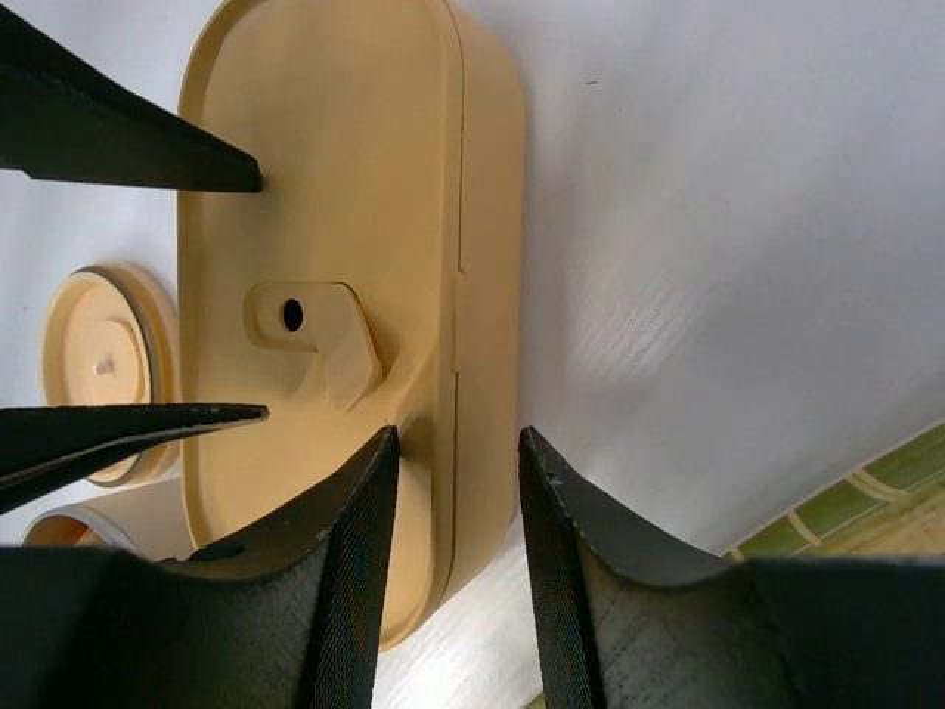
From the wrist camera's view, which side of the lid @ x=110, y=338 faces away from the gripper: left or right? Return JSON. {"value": "left"}
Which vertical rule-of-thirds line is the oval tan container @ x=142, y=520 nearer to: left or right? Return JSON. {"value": "left"}
